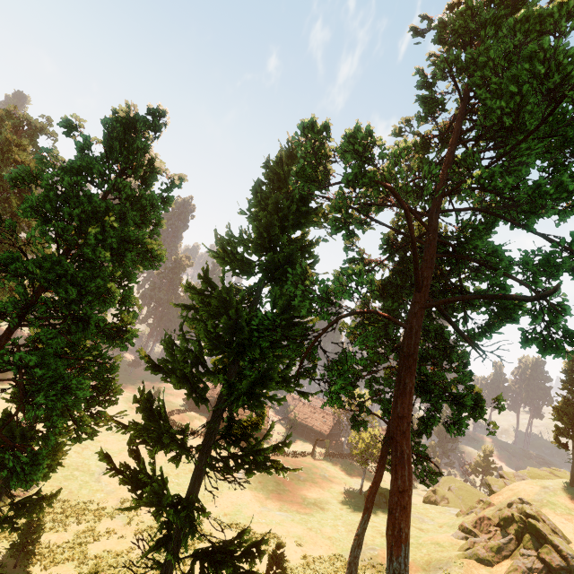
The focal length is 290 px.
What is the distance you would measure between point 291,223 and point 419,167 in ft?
30.0

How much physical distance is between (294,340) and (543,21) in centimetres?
1715

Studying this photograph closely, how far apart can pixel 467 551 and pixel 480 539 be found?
2.76 m

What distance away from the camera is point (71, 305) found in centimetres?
931

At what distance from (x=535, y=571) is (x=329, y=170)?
3516 centimetres

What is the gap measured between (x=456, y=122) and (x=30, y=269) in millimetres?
21533

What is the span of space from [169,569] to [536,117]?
2856cm

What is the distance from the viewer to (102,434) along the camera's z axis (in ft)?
140

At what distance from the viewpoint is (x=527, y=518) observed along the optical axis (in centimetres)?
2700

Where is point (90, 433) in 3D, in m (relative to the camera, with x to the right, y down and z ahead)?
(-7.61, 5.67, 11.09)

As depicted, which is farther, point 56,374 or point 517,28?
point 517,28

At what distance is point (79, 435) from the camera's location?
426 inches

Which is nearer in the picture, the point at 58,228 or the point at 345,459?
the point at 58,228

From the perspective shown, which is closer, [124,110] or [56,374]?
[56,374]

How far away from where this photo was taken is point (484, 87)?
1372cm

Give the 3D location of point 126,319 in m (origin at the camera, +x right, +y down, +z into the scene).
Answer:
(-5.78, 1.18, 10.30)

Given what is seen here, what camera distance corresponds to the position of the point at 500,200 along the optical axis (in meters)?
15.9

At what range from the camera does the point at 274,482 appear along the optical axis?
1751 inches

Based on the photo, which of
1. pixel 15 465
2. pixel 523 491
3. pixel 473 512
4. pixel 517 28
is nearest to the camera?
pixel 15 465

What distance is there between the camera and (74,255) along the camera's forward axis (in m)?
10.3

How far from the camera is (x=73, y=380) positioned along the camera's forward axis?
8375 mm

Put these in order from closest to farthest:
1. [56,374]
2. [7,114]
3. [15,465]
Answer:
[15,465], [56,374], [7,114]

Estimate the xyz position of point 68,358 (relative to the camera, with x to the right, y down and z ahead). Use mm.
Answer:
(-8763, 2861, 11516)
